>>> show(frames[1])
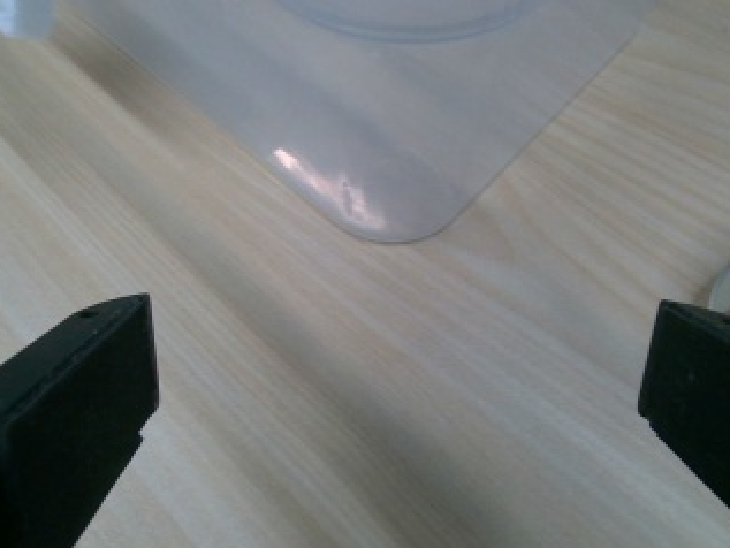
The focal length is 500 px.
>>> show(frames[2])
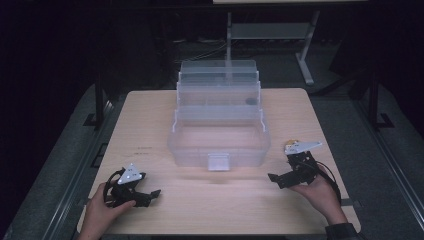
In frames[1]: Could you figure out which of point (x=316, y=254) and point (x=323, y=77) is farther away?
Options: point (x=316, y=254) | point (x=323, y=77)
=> point (x=323, y=77)
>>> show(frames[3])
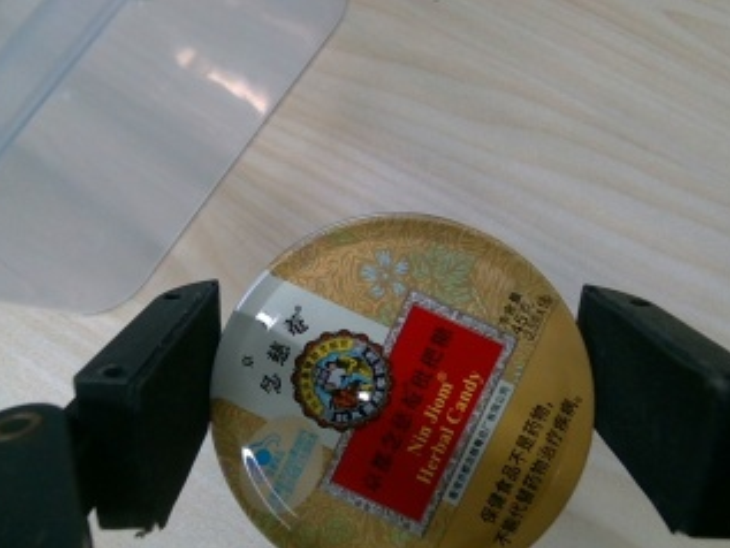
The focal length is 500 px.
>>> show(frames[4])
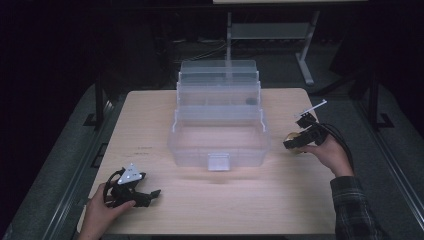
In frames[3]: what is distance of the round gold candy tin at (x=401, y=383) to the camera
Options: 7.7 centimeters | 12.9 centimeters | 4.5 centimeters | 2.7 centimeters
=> 7.7 centimeters
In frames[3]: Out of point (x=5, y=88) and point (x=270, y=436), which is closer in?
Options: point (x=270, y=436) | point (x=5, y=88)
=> point (x=270, y=436)
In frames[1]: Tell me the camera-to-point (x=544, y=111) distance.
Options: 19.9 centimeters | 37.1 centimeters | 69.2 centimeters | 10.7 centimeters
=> 19.9 centimeters
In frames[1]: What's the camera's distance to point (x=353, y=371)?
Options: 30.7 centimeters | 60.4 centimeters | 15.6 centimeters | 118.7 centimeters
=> 15.6 centimeters
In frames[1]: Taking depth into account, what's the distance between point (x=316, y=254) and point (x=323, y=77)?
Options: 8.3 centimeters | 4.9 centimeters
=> 8.3 centimeters
